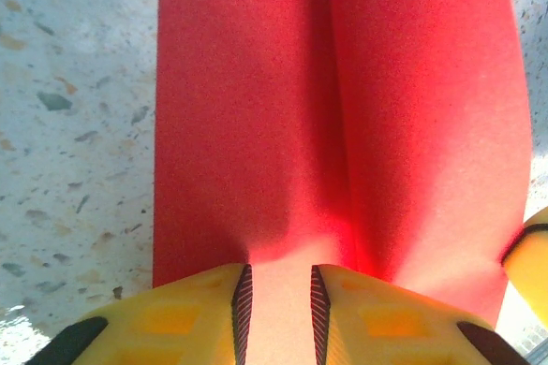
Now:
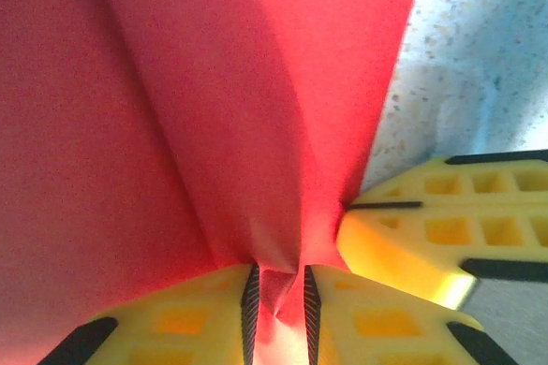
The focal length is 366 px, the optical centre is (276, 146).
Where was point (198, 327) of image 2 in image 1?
on the gripper
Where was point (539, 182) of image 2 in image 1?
out of view
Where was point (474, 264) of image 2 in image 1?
moved
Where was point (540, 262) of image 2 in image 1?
out of view
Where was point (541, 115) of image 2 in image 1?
out of view
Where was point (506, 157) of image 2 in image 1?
out of view
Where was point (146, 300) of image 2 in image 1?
on the gripper
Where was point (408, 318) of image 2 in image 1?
on the gripper
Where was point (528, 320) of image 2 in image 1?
out of view
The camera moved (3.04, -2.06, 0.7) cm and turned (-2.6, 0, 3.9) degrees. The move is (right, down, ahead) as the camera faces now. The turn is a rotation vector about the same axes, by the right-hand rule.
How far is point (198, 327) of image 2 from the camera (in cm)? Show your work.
In image 1: it moves with the camera, so can't triangulate
Depth by eye ≈ 6.5 cm
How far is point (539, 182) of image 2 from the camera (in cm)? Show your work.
In image 1: out of view, so can't triangulate
Depth by eye ≈ 10.1 cm
